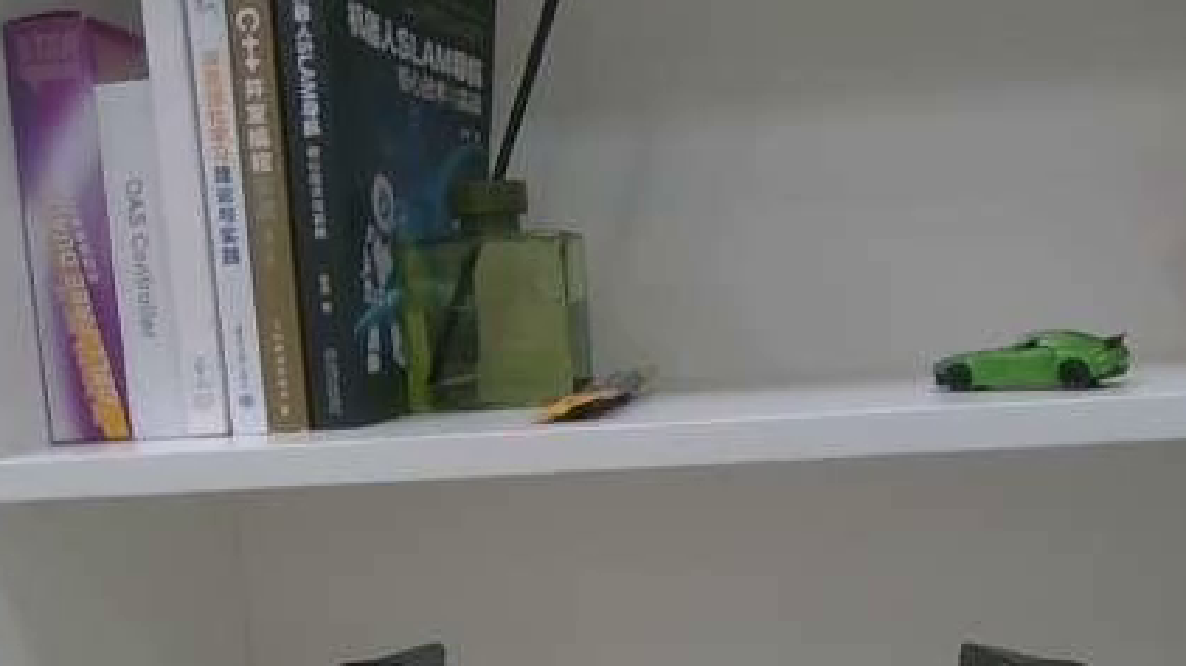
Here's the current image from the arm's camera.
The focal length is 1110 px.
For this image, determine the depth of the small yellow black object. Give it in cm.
about 52.2 centimeters
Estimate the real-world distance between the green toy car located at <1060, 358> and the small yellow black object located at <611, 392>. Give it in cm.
about 20.0 centimeters
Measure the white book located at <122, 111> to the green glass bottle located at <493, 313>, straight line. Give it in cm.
about 19.8 centimeters
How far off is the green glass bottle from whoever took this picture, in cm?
about 56.6 centimeters
